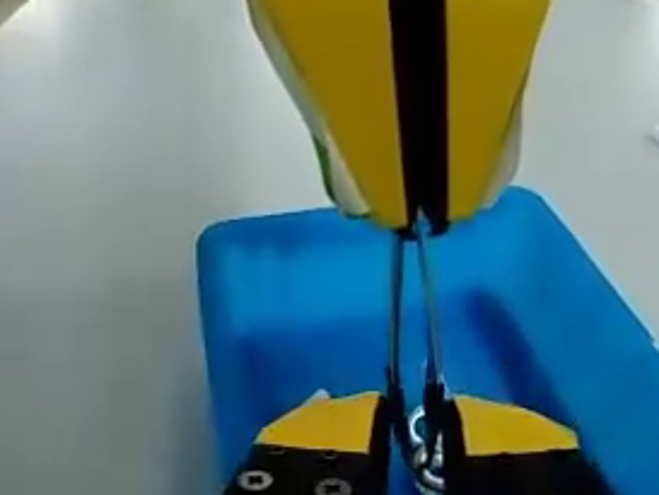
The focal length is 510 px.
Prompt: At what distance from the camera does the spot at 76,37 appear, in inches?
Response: 16.4in.

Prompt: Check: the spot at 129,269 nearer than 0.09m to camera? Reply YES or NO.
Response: NO.

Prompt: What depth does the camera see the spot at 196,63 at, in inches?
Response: That's 14.6in.

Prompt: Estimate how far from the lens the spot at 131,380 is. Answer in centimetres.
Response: Its depth is about 17.7cm.

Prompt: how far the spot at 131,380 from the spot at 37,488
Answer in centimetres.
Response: Roughly 5.8cm.

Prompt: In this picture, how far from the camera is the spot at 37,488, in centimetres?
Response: 14.1cm or so.

